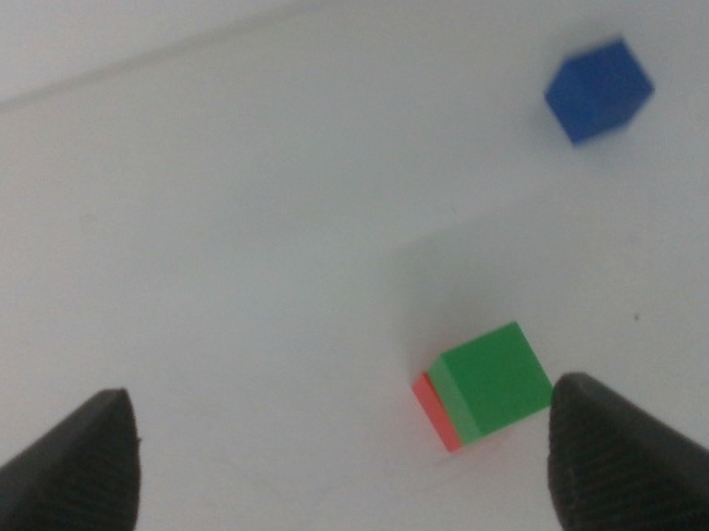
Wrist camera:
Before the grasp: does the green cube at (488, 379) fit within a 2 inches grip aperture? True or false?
false
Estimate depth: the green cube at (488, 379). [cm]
36.7 centimetres
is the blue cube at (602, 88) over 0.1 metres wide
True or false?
false
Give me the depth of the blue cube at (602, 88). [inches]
19.4 inches
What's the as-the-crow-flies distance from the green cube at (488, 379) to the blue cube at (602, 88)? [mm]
252 millimetres
